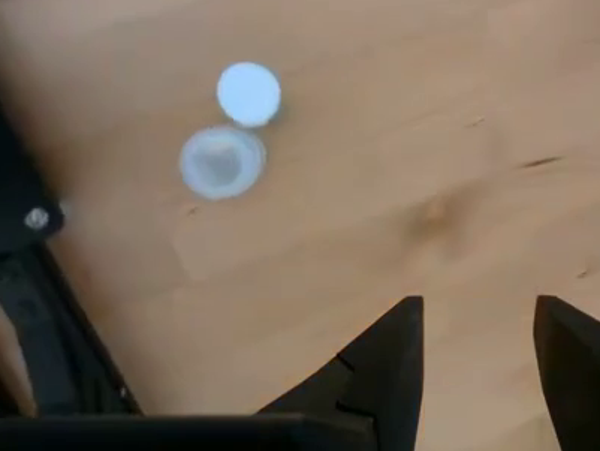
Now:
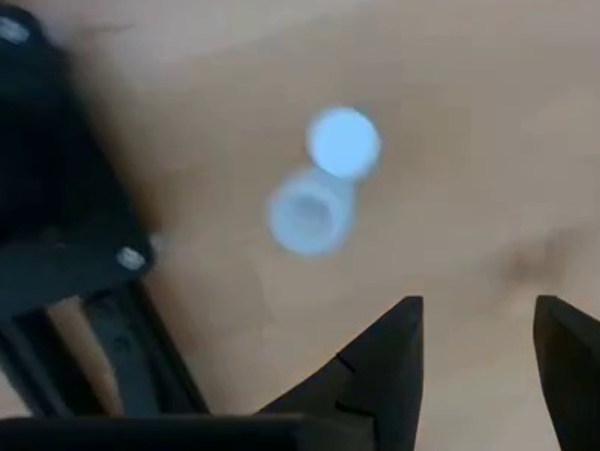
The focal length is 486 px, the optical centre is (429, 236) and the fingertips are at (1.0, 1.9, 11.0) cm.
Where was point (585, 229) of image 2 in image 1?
[477, 187]
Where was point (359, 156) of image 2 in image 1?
[266, 106]
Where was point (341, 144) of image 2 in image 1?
[248, 94]
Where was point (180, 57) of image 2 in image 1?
[85, 25]
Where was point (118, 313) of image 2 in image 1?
[24, 276]
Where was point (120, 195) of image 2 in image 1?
[25, 159]
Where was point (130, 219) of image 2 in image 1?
[37, 183]
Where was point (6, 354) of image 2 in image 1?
out of view
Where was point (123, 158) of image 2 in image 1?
[26, 123]
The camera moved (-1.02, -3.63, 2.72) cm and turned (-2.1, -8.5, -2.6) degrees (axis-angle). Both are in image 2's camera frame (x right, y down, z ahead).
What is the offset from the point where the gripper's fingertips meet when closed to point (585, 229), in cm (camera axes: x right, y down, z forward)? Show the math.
Match in image 1: (477, 187)
Lens distortion: small
With the camera's turn undone = (477, 187) rotated by (2.1, 8.5, 2.6) degrees = (554, 171)
Shift in y = 171 - 229 = -58 px
Pixels from centre = 171 - 236 = -65 px
Depth = (focal length * move down - pixels from centre * move ahead) / shift = (486 * (-3.63) - (-65) * 2.72) / (-58) = (-1764.18 - (-176.8)) / (-58) = -1587.38 / (-58) = 27.4 cm
Right of the camera = (x - centre x) * depth / focal length = (585 - 429) * 27.4 / 486 = 8.8 cm
Down from the camera = (y - centre y) * depth / focal length = (229 - 236) * 27.4 / 486 = -0.4 cm
From the fingertips = (right, down, depth) - fingertips = (8.8, -0.4, 27.4) - (1.0, 1.9, 11.0) = (7.8, -2.3, 16.4) cm
Would the fingertips close on that exact spot? no
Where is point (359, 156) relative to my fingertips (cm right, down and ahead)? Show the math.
Match in image 1: (266, 106)
Lens distortion: small
With the camera's turn undone = (266, 106) rotated by (2.1, 8.5, 2.6) degrees = (348, 86)
Shift in y = 86 - 156 = -70 px
Pixels from centre = 86 - 236 = -150 px
Depth = (focal length * move down - pixels from centre * move ahead) / shift = (486 * (-3.63) - (-150) * 2.72) / (-70) = (-1764.18 - (-408)) / (-70) = -1356.18 / (-70) = 19.4 cm
Right of the camera = (x - centre x) * depth / focal length = (359 - 429) * 19.4 / 486 = -2.8 cm
Down from the camera = (y - centre y) * depth / focal length = (156 - 236) * 19.4 / 486 = -3.2 cm
From the fingertips = (right, down, depth) - fingertips = (-2.8, -3.2, 19.4) - (1.0, 1.9, 11.0) = (-3.8, -5.1, 8.4) cm
Would the fingertips close on that exact spot? no
